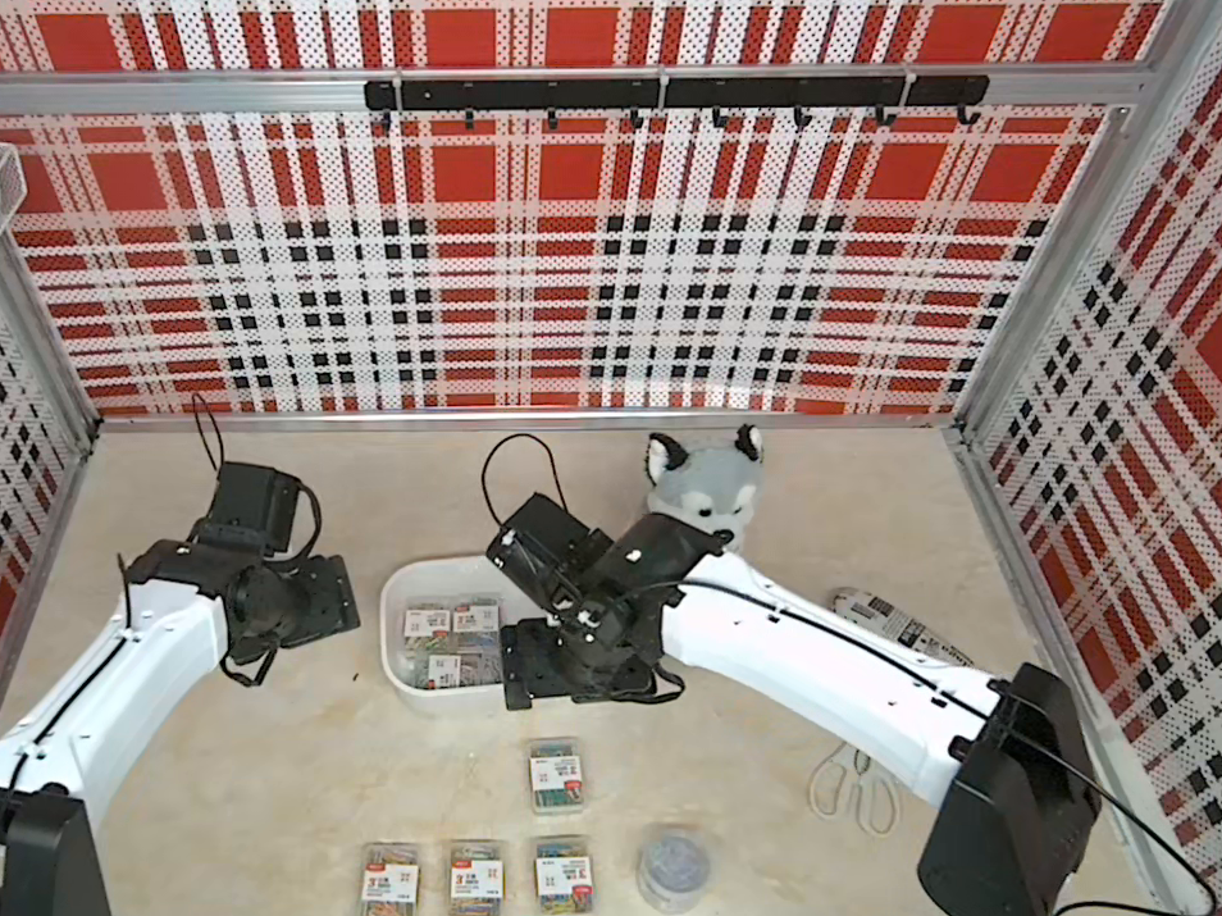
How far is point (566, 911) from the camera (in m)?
0.828
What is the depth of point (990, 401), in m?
1.212
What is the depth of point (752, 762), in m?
0.938
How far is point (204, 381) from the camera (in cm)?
124.2
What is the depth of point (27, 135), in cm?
97.1
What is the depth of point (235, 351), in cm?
121.3
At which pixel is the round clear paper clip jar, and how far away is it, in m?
(671, 870), 0.842 m
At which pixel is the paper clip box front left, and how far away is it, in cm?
(477, 869), 84.6 cm
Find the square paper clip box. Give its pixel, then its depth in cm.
(564, 871), 84.4 cm
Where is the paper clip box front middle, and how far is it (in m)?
(393, 870), 0.848 m
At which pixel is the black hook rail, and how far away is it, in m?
(717, 98), 0.907 m
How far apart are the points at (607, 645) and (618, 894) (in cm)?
36.4
